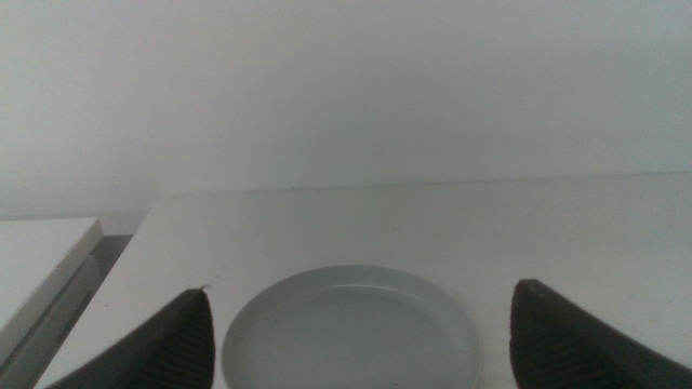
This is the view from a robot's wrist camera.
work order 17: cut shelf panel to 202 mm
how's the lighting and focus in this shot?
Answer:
it's fairly dim and hazy, with a soft focus and low contrast.
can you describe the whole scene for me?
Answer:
a shallow round grey dish sits on a plain white surface with a pale wall behind it. two dark gripper fingers poke in from the lower left and lower right. off to the left there's a separate white ledge with a dark gap beside it.
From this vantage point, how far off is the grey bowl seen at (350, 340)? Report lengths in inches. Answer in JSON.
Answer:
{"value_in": 15.4}
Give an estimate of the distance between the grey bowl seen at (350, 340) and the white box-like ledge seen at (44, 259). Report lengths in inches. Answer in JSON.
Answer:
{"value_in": 13.7}
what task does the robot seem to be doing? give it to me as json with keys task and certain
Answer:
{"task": "possibly approaching or reaching toward the round grey dish", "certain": false}
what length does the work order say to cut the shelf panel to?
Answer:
it says to cut the shelf panel to 202 mm.
